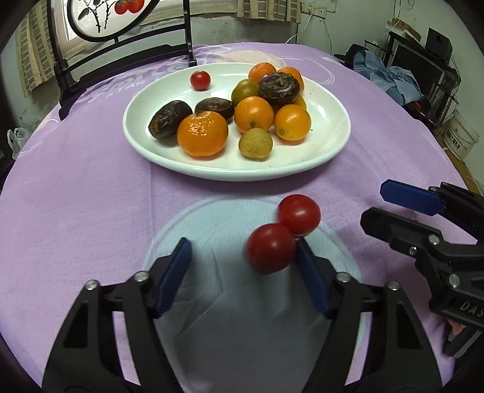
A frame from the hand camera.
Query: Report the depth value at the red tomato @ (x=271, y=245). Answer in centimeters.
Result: about 9.9 cm
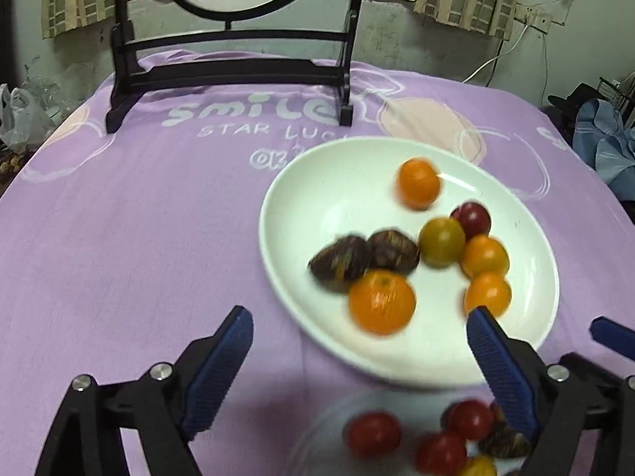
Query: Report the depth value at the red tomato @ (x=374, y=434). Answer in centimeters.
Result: about 14.0 cm
